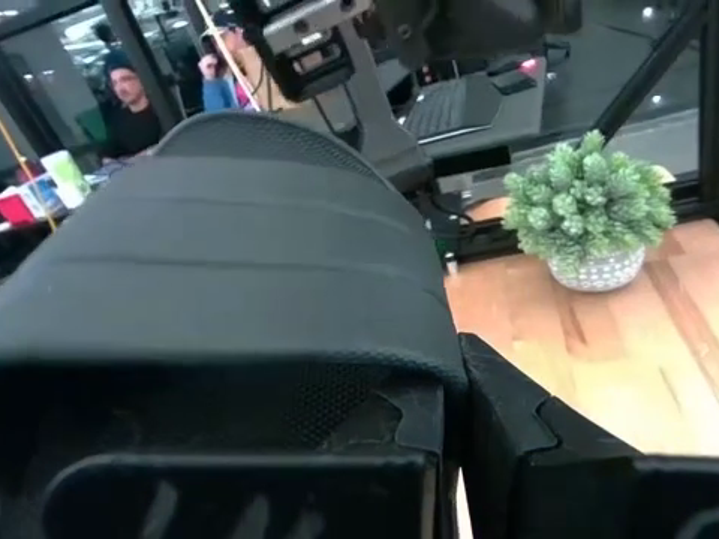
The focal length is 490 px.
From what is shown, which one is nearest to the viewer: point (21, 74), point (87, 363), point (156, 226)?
point (87, 363)

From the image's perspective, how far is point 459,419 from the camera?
8.7 cm

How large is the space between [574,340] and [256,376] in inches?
15.99

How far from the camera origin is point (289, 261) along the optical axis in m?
0.11

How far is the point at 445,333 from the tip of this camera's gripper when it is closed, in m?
0.01

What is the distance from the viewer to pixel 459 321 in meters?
0.52

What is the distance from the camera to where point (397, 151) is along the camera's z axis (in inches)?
22.38

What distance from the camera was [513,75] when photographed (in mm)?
1128

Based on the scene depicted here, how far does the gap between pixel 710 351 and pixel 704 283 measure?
0.10 m

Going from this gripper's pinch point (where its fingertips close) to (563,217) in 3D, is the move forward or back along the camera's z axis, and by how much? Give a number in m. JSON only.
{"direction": "forward", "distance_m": 0.318}

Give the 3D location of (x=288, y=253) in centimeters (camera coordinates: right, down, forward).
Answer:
(-1.6, -0.4, 11.3)

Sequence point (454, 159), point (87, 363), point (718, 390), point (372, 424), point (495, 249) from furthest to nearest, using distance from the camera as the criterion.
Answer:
1. point (454, 159)
2. point (495, 249)
3. point (718, 390)
4. point (87, 363)
5. point (372, 424)

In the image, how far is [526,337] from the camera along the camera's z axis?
46.3 cm

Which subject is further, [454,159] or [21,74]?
[21,74]

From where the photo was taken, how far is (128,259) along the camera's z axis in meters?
0.11

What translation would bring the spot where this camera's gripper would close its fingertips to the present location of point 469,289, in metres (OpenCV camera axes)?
(0.111, 0.004, 0.460)

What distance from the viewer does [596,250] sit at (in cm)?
41.2

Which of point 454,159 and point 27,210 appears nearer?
point 454,159

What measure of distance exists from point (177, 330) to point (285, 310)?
21 mm

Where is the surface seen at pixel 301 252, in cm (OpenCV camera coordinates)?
(-1.3, -0.4, 11.4)

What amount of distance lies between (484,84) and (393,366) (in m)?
1.17

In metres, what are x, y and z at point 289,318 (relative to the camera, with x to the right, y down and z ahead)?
(-0.014, 0.010, 0.100)

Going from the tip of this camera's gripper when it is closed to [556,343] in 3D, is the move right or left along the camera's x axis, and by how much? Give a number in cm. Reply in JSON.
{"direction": "right", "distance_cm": 16.6}

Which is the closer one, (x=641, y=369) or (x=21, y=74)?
(x=641, y=369)

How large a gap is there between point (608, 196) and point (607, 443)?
16.37 inches

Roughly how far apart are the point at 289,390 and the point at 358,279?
0.03 m

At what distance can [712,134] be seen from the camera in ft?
1.56
